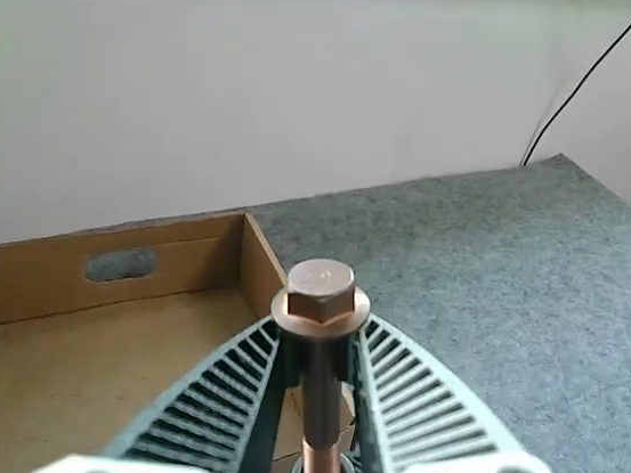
> How far does the copper bolt at x=320, y=298 lie from the point of view of this shot in centimeters? Tell me briefly.
The camera is 10.4 centimetres from the copper bolt at x=320, y=298.
> Estimate depth: the box floor at x=72, y=368. Report lengths in centimeters. Tell me briefly.
Looks like 33.3 centimetres.
> Estimate the camera's range to the surface at x=493, y=449. Report lengths in centimeters. Tell me briefly.
7.5 centimetres or so.
> Report the point-to-point distance between the surface at x=205, y=350 and the copper bolt at x=320, y=298. Report lengths in centimeters. Tell me briefly.
About 27.4 centimetres.
> What's the range from the camera to the surface at x=536, y=405 in centimeters? Tell me briefly.
It's 35.4 centimetres away.
> I'd like the distance from the camera to the surface at x=463, y=195. Report lengths in centimeters. Tell me briefly.
About 60.8 centimetres.
